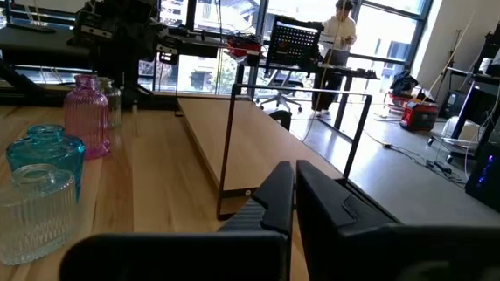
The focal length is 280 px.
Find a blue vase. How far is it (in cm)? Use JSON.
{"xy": [54, 148], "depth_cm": 30.9}
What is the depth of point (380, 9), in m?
4.36
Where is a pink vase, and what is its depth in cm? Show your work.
Position in the image: (85, 100)
Edges: (84, 75), (88, 159)
Apparent span = √((88 - 84)² + (159 - 75)²) = 84 px
Actual span ≈ 13.1 cm
Distance from the camera = focal length × actual span / apparent span = 280 × 13.1 / 84 = 43.7 cm
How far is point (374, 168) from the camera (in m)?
2.73
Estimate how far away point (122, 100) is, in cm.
67.6
